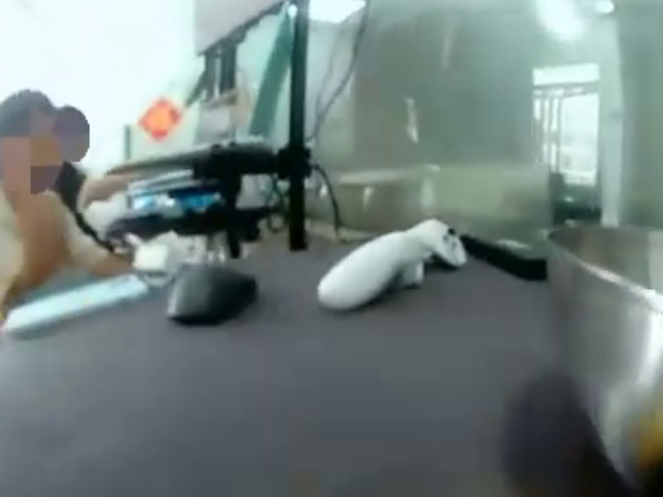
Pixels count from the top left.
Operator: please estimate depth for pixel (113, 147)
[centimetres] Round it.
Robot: Roughly 355 centimetres from the viewpoint.
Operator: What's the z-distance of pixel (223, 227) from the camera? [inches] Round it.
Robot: That's 59 inches.
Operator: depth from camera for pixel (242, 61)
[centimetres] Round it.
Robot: I'd estimate 122 centimetres.
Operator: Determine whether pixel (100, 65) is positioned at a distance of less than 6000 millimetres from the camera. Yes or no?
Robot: Yes
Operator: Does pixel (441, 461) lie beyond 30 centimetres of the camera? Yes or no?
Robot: No
